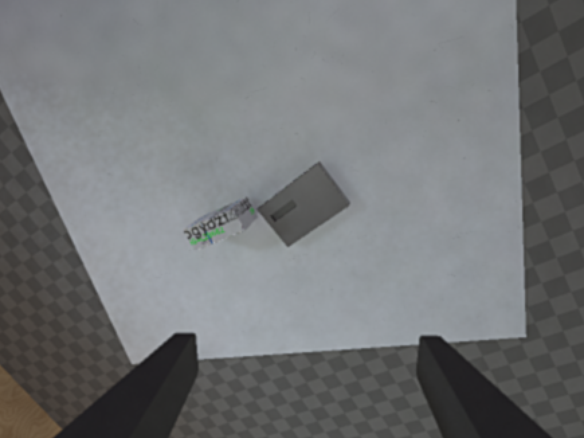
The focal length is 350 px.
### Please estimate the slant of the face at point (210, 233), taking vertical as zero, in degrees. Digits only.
90

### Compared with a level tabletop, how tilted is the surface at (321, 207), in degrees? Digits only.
0

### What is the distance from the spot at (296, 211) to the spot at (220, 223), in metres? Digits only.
0.072

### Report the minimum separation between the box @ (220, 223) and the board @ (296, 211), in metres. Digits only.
0.007

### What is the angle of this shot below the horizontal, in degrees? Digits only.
66

